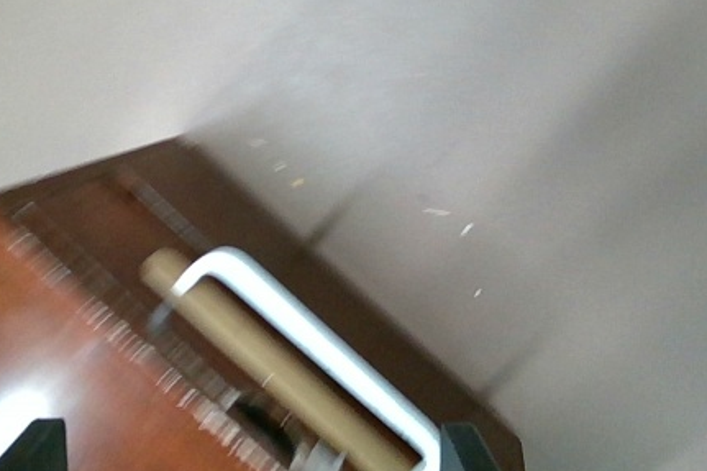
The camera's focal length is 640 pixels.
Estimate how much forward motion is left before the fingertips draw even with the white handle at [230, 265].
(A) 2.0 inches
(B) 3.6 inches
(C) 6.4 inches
C

